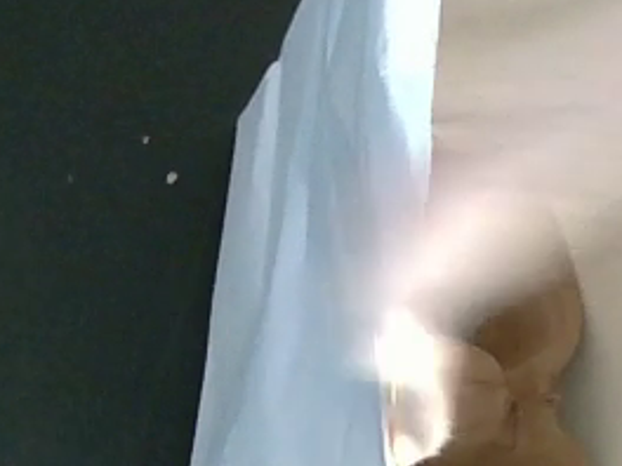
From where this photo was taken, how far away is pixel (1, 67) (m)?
Estimated at 0.357 meters.

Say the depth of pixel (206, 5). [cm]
Close to 38.3 centimeters.

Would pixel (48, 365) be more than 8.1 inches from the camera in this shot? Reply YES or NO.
YES

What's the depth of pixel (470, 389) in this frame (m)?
I'd say 0.298 meters.

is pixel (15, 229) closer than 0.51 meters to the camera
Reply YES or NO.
YES

